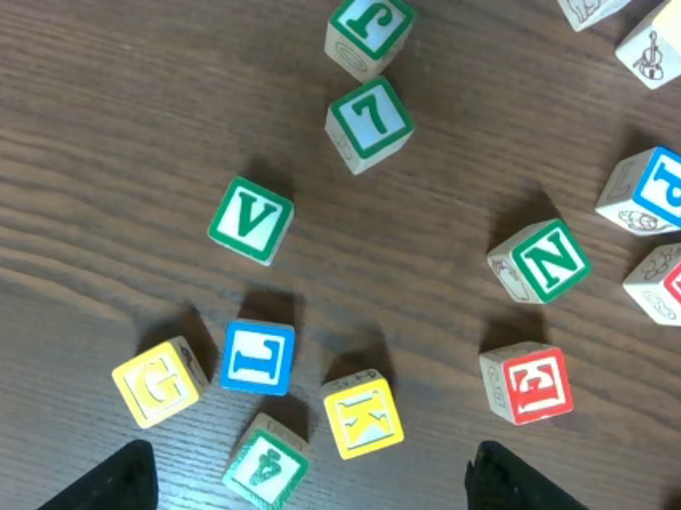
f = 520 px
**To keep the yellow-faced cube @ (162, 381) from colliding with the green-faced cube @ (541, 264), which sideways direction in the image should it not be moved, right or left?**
right

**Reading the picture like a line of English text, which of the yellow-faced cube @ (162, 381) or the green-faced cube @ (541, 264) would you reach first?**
the yellow-faced cube

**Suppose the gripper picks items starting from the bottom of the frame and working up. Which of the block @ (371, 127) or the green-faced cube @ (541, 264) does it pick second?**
the block

